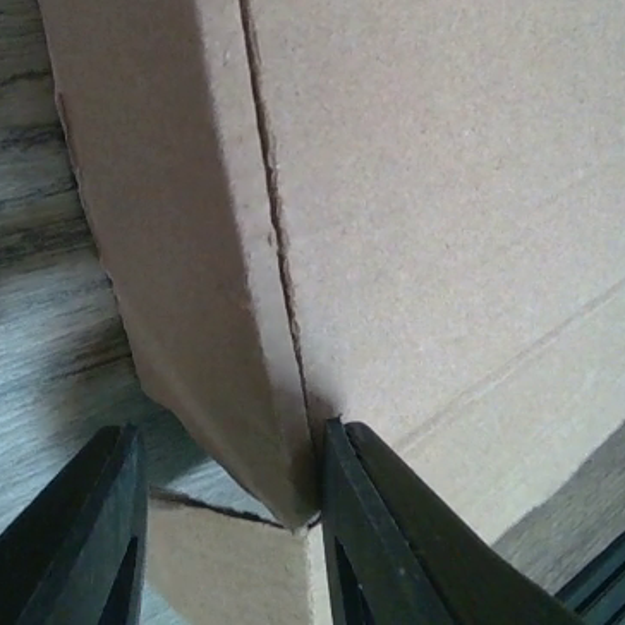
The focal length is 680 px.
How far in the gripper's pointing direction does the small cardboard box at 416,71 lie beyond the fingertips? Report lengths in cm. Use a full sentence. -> To be level with the small cardboard box at 416,71, the gripper must still advance 1.5 cm.
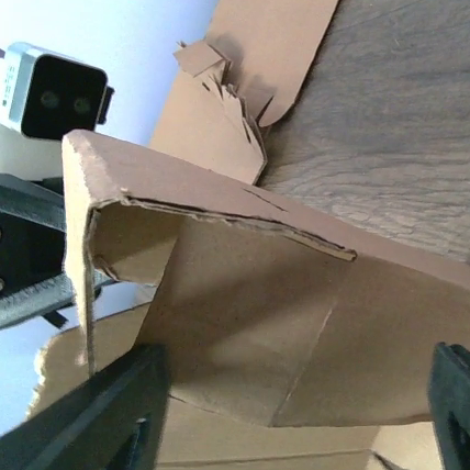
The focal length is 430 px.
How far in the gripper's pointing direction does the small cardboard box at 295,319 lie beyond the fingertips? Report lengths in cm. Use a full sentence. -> To be level with the small cardboard box at 295,319, the gripper must still advance 1.3 cm.
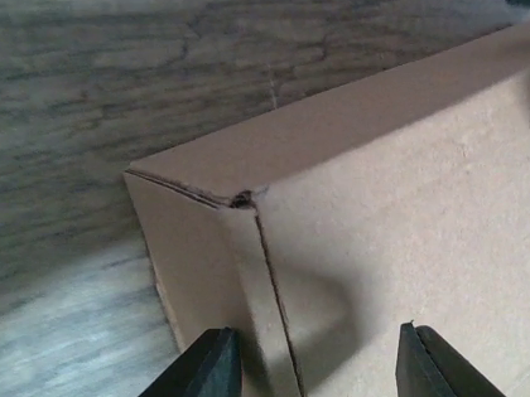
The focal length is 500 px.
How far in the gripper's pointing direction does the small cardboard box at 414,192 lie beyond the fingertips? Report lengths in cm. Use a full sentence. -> To be level with the small cardboard box at 414,192, the gripper must still advance 2.1 cm.
